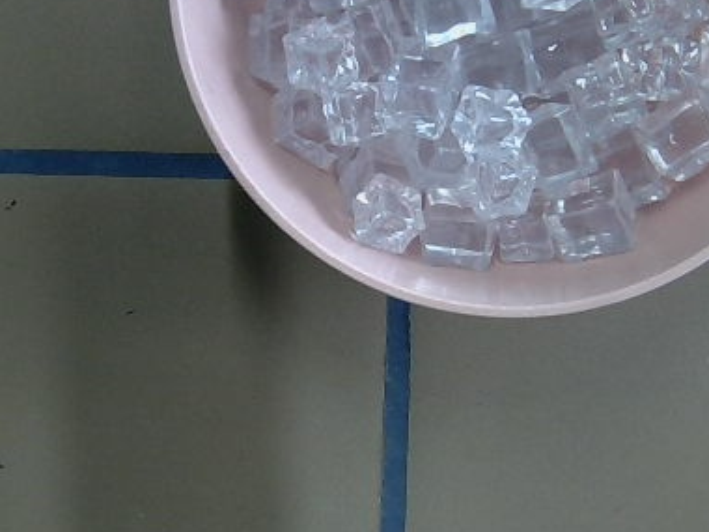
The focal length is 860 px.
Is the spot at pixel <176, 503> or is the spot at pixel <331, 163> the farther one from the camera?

Probably the spot at pixel <176, 503>.

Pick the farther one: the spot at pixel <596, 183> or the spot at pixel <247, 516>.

The spot at pixel <247, 516> is the farther one.

